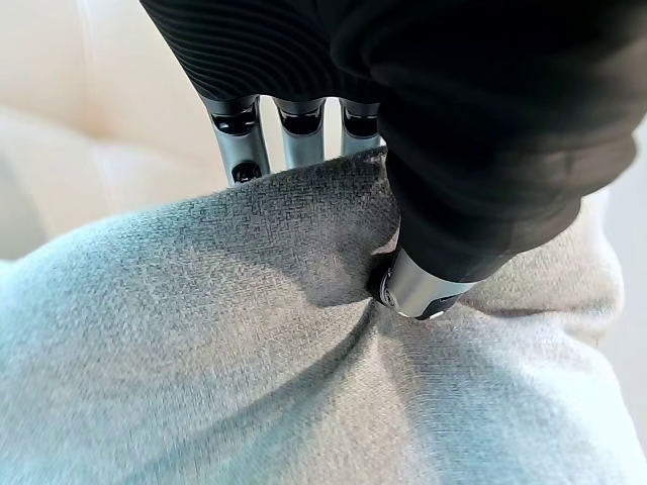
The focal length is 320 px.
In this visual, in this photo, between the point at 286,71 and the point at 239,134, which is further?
the point at 239,134

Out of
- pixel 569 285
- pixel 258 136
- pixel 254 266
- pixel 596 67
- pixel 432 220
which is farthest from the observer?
pixel 258 136

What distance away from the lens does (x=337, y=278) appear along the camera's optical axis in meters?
0.096

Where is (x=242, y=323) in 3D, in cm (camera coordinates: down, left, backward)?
(1.8, 2.5, -8.9)

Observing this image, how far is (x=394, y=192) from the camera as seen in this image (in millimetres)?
71

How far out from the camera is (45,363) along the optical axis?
9.0 centimetres

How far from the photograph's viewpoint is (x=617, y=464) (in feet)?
0.302

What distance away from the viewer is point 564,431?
0.095m

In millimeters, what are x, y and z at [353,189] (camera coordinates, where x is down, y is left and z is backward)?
(-20, -7, -89)

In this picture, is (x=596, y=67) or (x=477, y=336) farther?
(x=477, y=336)

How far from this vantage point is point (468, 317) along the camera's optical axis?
0.106 metres

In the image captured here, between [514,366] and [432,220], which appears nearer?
[432,220]

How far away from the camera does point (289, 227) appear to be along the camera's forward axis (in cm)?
8.7

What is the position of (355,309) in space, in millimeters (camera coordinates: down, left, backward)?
(16, -8, -101)

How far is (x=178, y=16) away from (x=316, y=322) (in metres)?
0.082

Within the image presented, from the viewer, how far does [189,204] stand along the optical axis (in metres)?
0.084

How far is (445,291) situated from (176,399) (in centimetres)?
8.1

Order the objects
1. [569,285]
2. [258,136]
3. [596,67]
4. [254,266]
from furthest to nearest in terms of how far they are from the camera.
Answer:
[258,136] → [569,285] → [254,266] → [596,67]

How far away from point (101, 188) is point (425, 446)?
0.399 meters

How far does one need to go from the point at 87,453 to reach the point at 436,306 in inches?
4.32

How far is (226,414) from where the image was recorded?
0.092 metres

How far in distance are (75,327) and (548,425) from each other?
5.56 inches

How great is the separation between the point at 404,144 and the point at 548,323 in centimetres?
8.7
